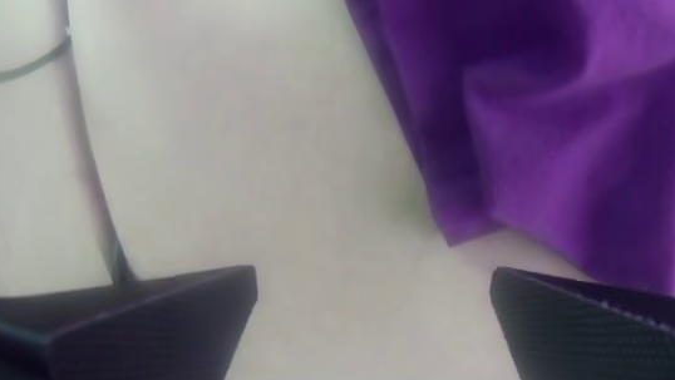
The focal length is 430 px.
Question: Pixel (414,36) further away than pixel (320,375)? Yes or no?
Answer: no

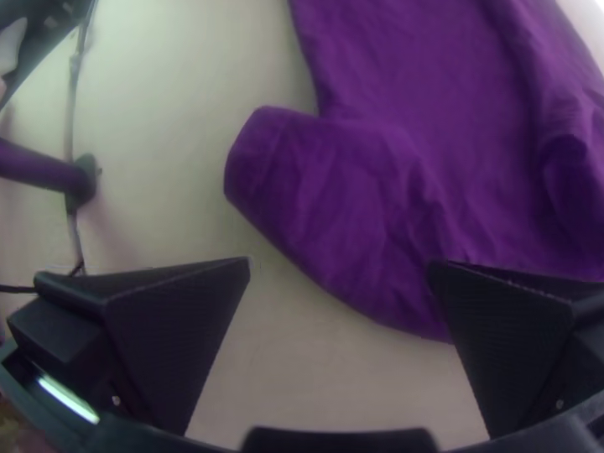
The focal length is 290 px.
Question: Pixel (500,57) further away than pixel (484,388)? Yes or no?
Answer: yes

